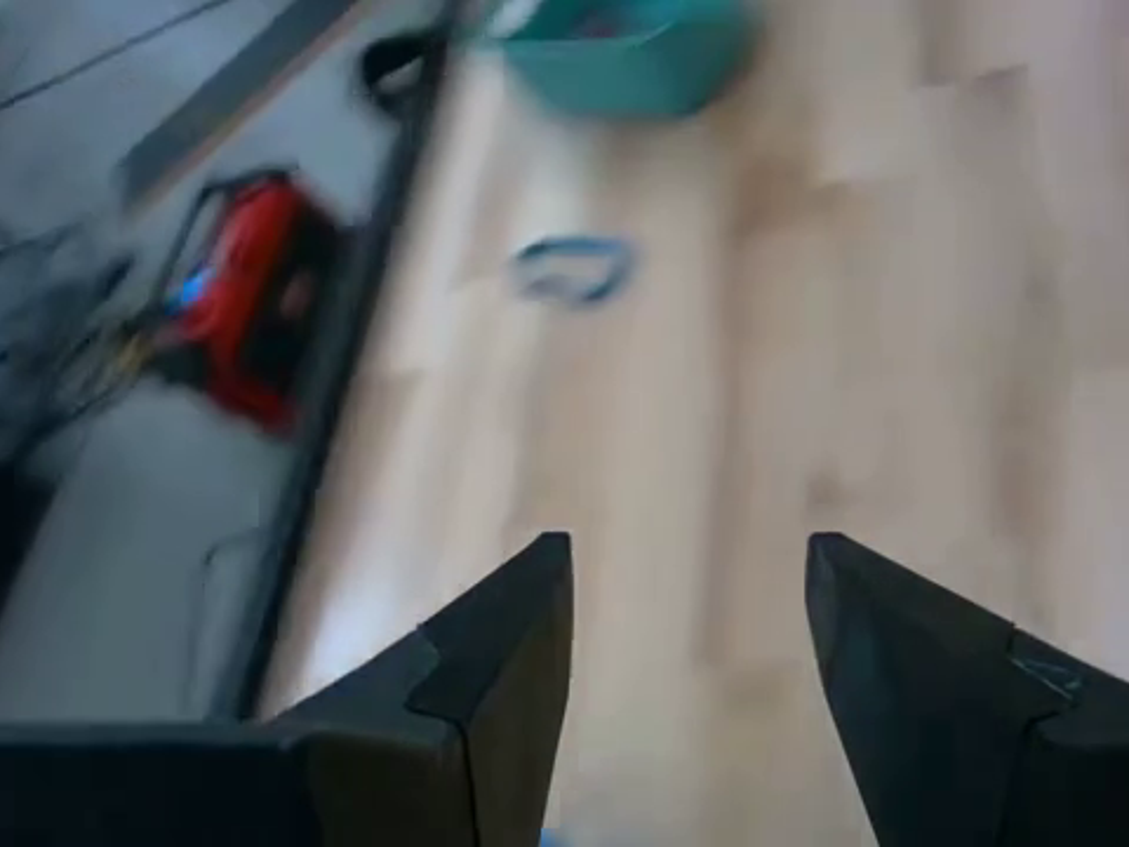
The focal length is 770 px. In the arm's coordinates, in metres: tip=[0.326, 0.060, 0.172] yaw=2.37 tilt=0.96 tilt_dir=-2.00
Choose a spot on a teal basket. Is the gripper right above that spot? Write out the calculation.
Teal basket: pixel (612, 57)
Where the gripper would land: (897, 740)
Offset right in the image ≈ -0.070 m
Offset up in the image ≈ 0.320 m
Image right, in the arm's axes = (cos(yaw), sin(yaw)) = (cos(2.37), sin(2.37)) = (-0.717, 0.697)
Image up, in the arm's axes = (-sin(yaw), cos(yaw)) = (-0.697, -0.717)
Move = offset right · image right + offset up · image up = -0.070 · (-0.717, 0.697) + 0.320 · (-0.697, -0.717) = (-0.173, -0.278) m
Target = tip + move = (0.326, 0.060) + (-0.173, -0.278) = (0.153, -0.218) m
Distance to move = √((-0.173)² + (-0.278)²) = 0.327 m
Lined up (within 0.02 m)? 0.327 ≥ 0.02, so no
